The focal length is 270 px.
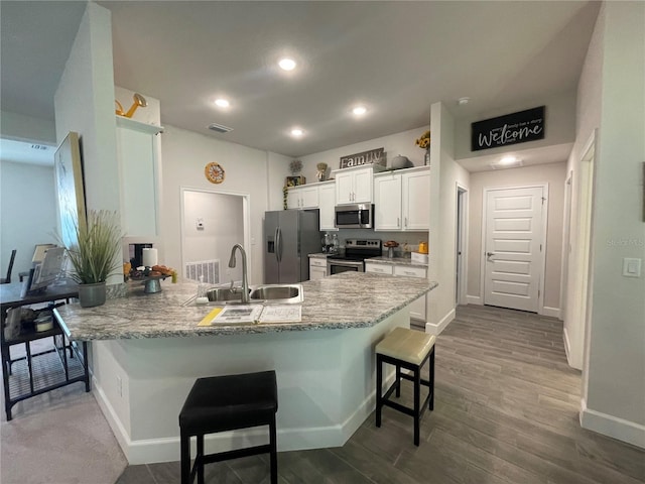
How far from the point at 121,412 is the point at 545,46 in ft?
13.8

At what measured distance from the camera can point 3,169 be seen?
5324 millimetres

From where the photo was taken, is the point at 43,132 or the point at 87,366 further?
the point at 43,132

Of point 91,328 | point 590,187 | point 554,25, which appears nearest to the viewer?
point 91,328

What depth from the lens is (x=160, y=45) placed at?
2.14 metres

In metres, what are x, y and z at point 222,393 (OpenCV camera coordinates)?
(-0.48, 0.73, 1.28)

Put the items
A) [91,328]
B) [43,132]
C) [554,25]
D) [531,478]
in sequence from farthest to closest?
[43,132] → [554,25] → [531,478] → [91,328]

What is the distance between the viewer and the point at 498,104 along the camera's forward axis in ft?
10.6

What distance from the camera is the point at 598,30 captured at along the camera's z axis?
189cm

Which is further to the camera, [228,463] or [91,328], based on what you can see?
[228,463]

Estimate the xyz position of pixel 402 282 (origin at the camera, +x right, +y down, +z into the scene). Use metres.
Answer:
(0.68, 0.35, 2.26)

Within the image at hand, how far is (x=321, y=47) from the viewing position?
7.20 ft

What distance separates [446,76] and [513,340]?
3.14 meters

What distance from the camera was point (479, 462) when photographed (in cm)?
158

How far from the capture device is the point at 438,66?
2.45m

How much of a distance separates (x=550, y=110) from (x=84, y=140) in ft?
15.1

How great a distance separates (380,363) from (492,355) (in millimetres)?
1826

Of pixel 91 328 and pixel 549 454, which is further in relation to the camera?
pixel 549 454

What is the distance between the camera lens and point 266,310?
60.5 inches

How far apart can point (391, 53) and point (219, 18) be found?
138 centimetres

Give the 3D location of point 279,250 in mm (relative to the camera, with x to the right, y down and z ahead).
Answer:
(-795, 159, 4926)

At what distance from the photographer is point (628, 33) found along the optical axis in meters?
1.65

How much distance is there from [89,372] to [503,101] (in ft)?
16.8
